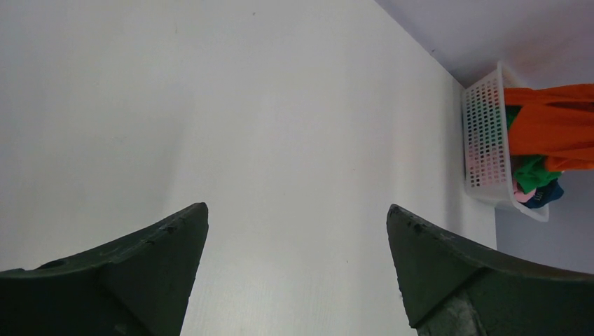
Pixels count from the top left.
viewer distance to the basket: 68 cm
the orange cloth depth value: 60 cm
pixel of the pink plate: pink plate not found
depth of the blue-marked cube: no blue-marked cube visible
